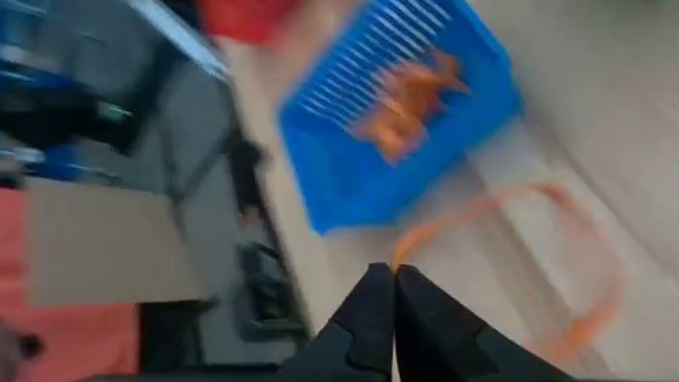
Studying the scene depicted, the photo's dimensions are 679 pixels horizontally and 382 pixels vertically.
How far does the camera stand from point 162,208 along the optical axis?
2.549 meters

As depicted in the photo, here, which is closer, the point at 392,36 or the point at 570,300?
the point at 570,300

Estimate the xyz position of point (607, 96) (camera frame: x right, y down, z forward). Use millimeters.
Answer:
(138, -49, 224)

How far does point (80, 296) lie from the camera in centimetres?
182.2

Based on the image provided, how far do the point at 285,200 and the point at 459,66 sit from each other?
7.80 inches

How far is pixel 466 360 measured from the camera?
0.061 m

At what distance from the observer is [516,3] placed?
273 millimetres

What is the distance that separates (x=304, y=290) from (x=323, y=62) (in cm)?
18.4

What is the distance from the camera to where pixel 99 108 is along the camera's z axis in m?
0.682

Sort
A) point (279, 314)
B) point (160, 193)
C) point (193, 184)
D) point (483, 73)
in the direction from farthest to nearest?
point (160, 193) → point (193, 184) → point (279, 314) → point (483, 73)

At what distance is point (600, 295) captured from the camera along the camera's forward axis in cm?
21.0

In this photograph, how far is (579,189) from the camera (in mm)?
226

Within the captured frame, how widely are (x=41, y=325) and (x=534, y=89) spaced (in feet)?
6.367

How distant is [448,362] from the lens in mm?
63

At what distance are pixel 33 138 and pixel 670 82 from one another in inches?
29.82

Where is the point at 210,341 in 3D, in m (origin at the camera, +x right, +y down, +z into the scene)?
(-0.591, 0.690, 2.021)

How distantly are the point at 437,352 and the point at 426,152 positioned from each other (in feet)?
0.613

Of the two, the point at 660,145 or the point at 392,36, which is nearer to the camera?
the point at 660,145

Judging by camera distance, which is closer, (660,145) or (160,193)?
(660,145)

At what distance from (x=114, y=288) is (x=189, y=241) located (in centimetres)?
47.5

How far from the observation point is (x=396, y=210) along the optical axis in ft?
0.992

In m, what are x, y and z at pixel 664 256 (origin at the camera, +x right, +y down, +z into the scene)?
(0.148, 0.030, 0.194)

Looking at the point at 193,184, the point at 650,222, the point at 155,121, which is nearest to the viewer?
the point at 650,222
